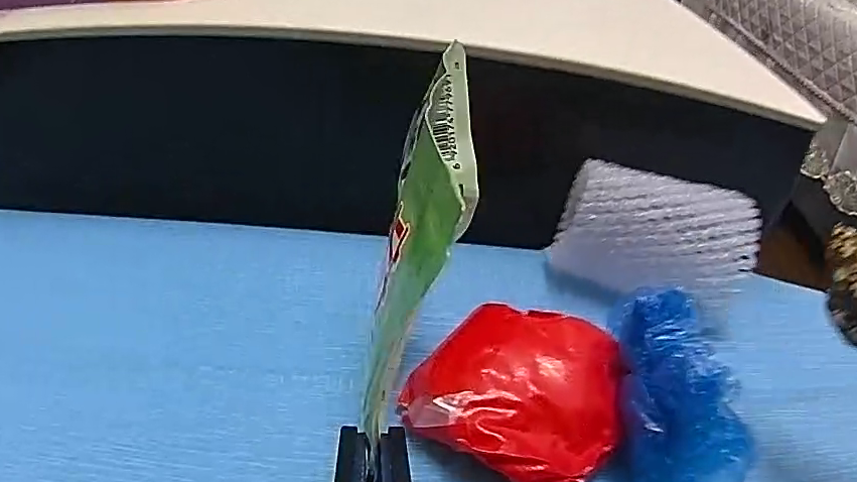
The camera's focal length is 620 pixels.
In a top-bottom mirrored copy of this photo, which side shows the blue bubble-wrap wad, left or right?
Answer: right
Which way should the camera pan to push the blue bubble-wrap wad further from the centre of the view, right or left?
Answer: left
